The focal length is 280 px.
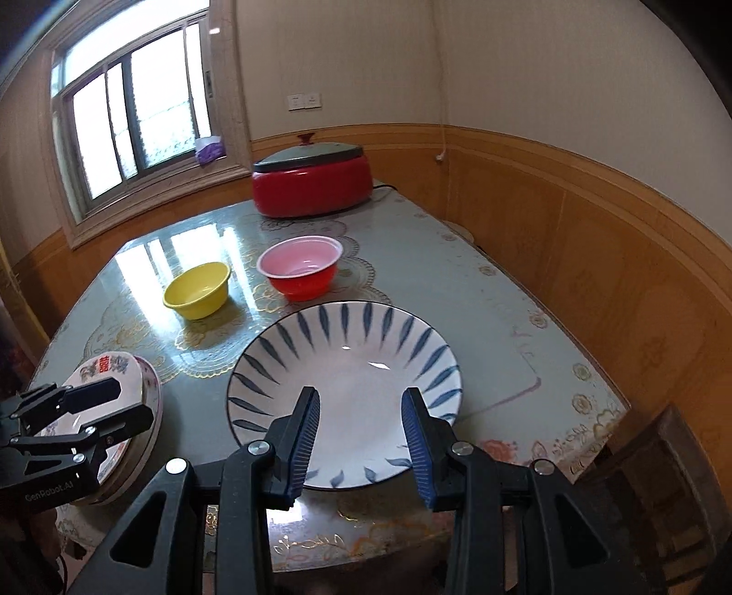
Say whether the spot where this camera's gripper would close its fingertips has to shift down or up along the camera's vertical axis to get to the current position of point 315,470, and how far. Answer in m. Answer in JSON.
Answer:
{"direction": "down", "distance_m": 0.076}

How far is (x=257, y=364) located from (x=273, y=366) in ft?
0.057

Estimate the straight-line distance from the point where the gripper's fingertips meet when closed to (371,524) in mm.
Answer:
121

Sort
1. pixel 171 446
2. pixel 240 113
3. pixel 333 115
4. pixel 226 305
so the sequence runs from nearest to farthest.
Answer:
1. pixel 171 446
2. pixel 226 305
3. pixel 240 113
4. pixel 333 115

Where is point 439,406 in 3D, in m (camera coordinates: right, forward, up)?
(0.059, 0.197, -0.064)

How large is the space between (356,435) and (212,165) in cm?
153.4

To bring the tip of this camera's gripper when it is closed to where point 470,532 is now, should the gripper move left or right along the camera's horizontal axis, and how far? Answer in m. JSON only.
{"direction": "right", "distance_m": 0.023}

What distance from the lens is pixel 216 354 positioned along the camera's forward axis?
31.1 centimetres

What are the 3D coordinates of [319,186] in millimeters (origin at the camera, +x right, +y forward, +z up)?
(-92, 575, 297)

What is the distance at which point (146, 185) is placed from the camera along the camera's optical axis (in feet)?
3.661

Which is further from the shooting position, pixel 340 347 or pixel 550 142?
pixel 550 142

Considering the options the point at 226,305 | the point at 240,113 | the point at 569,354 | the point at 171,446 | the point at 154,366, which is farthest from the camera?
the point at 240,113

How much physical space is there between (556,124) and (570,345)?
0.980 meters

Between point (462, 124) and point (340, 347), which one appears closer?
point (340, 347)

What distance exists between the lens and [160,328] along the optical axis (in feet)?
1.175

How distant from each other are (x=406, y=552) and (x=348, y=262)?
1.307 feet

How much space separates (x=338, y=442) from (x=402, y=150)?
1.601 m

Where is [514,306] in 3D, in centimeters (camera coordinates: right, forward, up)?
(20.6, 33.8, 1.7)

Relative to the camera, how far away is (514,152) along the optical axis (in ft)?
3.109

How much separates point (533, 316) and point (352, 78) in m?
1.480

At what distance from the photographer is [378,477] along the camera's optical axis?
0.149 m

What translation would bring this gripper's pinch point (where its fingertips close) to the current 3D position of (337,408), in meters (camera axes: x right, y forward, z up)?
(-0.021, 0.113, -0.042)

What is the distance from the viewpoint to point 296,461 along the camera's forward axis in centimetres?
7.7

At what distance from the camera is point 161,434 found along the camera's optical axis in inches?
8.86

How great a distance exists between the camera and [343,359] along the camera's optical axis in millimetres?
275

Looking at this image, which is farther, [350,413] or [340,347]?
[340,347]

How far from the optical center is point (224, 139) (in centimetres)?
112.0
